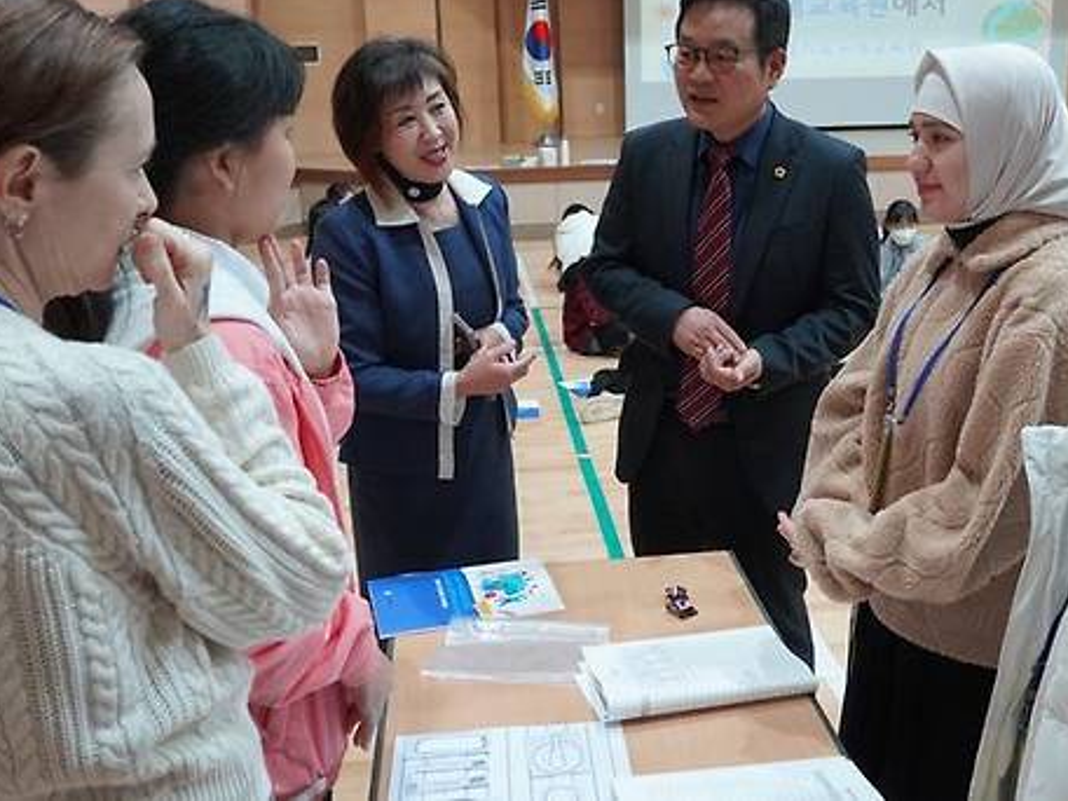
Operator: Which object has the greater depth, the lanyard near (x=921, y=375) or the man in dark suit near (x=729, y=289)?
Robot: The man in dark suit.
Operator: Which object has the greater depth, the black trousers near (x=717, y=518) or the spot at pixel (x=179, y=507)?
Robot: The black trousers near (x=717, y=518).
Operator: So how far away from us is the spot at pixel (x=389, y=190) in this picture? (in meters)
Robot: 2.00 meters.
